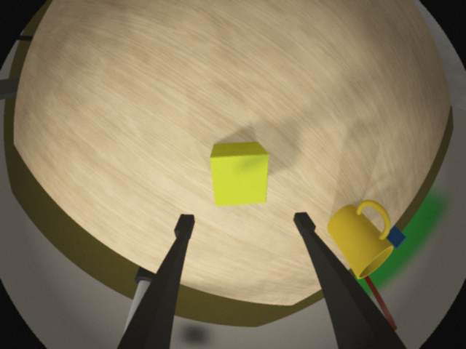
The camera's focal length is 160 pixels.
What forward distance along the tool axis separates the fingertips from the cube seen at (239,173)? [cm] 4.0
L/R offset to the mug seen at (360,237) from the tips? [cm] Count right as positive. 17.3
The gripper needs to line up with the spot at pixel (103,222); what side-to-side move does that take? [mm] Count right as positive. -244
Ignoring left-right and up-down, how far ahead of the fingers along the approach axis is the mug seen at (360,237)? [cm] 2.9
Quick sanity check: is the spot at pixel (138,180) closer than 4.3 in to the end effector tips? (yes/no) no
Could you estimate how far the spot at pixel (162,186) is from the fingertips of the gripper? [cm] 13.2
